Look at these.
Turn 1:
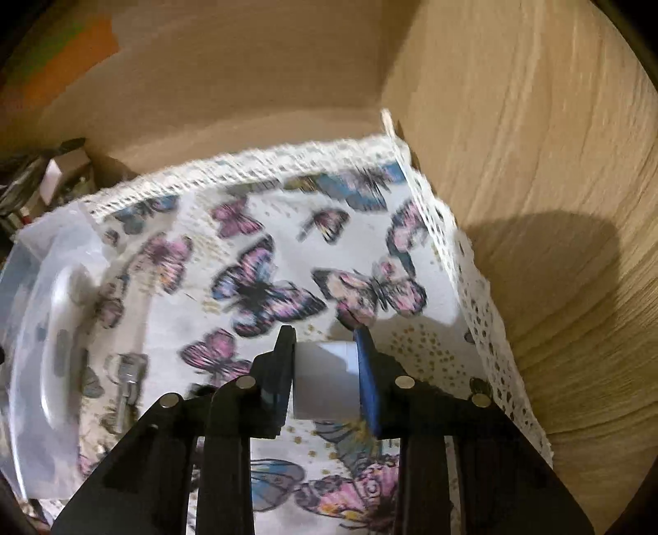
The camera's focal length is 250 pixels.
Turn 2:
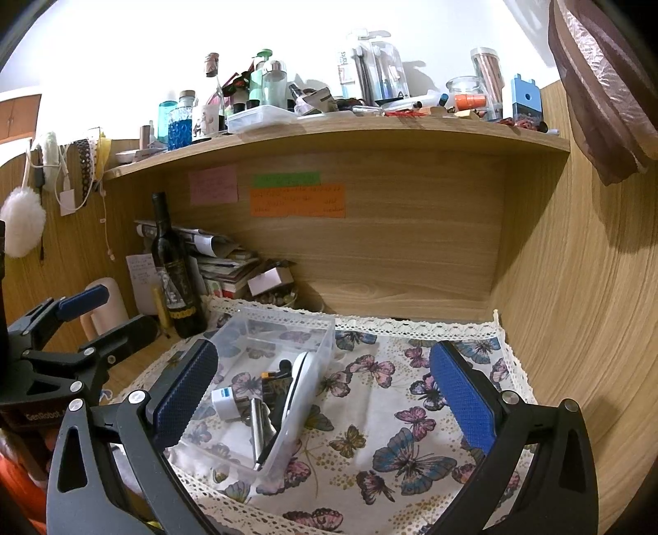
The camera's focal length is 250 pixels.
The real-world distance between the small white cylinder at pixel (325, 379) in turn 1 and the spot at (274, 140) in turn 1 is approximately 30 centimeters.
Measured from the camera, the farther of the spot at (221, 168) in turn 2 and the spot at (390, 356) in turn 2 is the spot at (221, 168) in turn 2.
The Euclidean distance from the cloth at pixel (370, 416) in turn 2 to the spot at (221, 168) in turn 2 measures 56 centimeters.
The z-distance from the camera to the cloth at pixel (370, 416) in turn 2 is 29 centimeters.
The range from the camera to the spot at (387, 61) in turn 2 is 32 centimeters.
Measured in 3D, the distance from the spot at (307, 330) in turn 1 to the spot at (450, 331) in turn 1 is 9 centimeters.
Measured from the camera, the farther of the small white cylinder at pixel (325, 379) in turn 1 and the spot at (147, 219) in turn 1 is the spot at (147, 219) in turn 1.
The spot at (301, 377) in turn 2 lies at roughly 32 centimeters from the camera.
